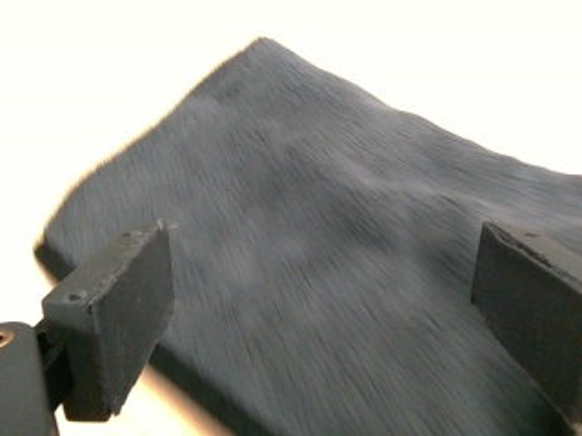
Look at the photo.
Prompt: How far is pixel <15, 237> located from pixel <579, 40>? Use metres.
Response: I'd say 0.337 m.

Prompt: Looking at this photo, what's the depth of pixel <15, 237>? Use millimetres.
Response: Estimated at 178 mm.

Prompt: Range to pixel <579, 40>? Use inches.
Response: Looks like 9.7 in.

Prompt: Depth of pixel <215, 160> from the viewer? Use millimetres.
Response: The camera is 199 mm from pixel <215, 160>.

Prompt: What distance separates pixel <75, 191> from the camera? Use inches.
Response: Roughly 7.6 in from the viewpoint.

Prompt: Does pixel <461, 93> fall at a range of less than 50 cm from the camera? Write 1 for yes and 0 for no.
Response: 1

